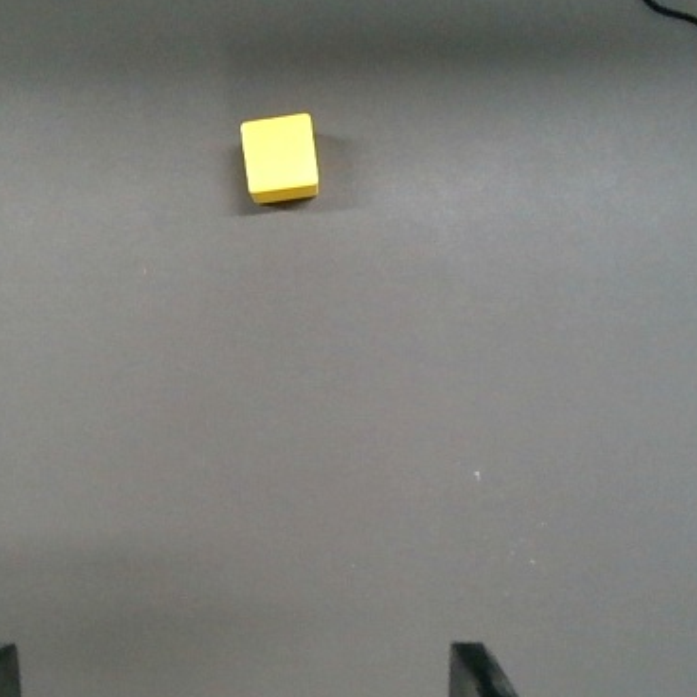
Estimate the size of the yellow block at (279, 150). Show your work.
True size ≈ 5.6 cm
Edge pixels: (275, 119), (286, 199)
Size in the image = √((286 − 275)² + (199 − 119)²) = 81 px
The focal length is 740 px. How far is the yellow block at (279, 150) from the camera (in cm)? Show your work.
Distance = focal length × true size ÷ size in the image = 740 × 5.6 ÷ 81 = 51.2 cm
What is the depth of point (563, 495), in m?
0.584
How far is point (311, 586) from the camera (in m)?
0.605
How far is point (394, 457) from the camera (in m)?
0.588
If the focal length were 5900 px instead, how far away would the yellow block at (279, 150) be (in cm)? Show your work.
Distance = focal length × true size ÷ size in the image = 5900 × 5.6 ÷ 81 = 407.9 cm
